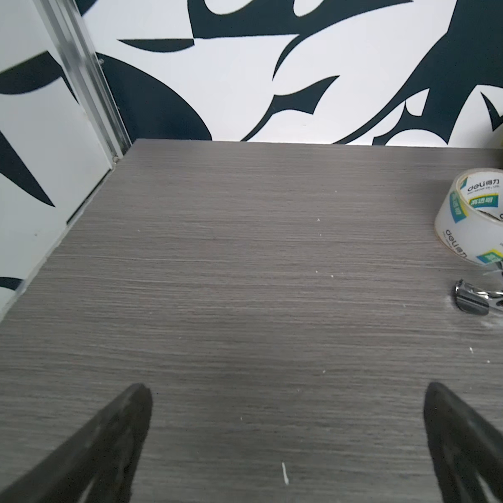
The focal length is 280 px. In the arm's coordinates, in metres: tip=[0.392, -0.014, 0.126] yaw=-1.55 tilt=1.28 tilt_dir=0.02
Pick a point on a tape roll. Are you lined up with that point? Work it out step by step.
Tape roll: at (480, 215)
Where the gripper would land if it went straight down: (281, 473)
Error right in the picture ≈ 0.178 m
Error up in the picture ≈ 0.160 m
Picture right, in the arm's axes = (cos(yaw), sin(yaw)) = (cos(-1.55), sin(-1.55)) = (0.021, -1.000)
Picture up, in the arm's axes = (-sin(yaw), cos(yaw)) = (1.000, 0.021)
Move = error right × picture right + error up × picture up = 0.178 × (0.021, -1.000) + 0.160 × (1.000, 0.021) = (0.164, -0.175) m
Target = tip + move = (0.392, -0.014) + (0.164, -0.175) = (0.556, -0.189) m
Length of the move = √(0.164² + (-0.175)²) = 0.240 m
Lined up (within 0.02 m)? 0.240 ≥ 0.02, so no
